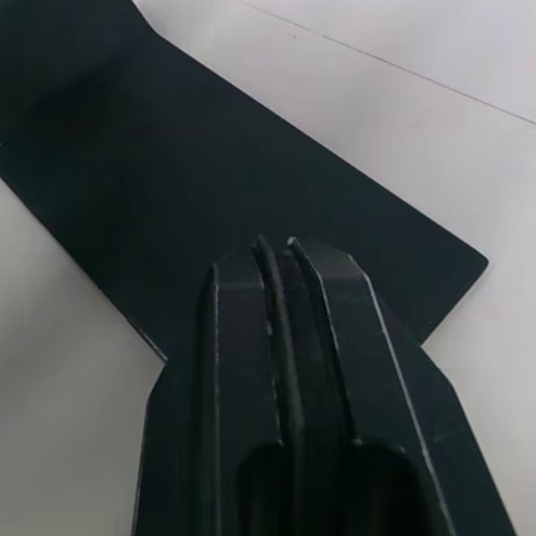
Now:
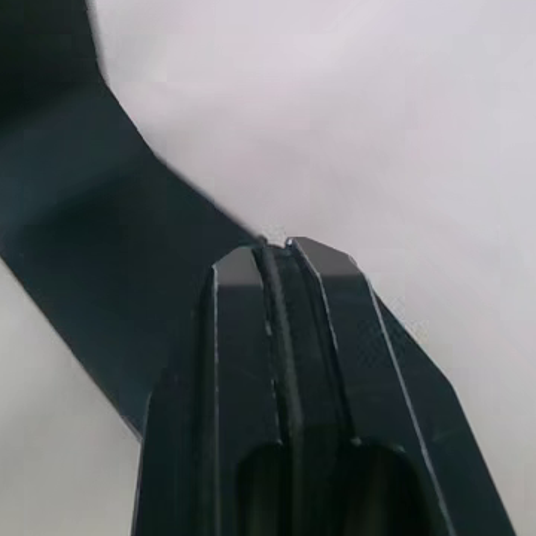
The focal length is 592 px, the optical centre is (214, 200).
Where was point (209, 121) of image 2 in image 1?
out of view
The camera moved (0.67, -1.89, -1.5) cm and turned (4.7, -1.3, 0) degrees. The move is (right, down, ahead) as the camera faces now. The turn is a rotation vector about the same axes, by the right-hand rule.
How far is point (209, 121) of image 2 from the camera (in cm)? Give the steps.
Same point in image 1: out of view, so can't triangulate
Depth ≈ 18.1 cm
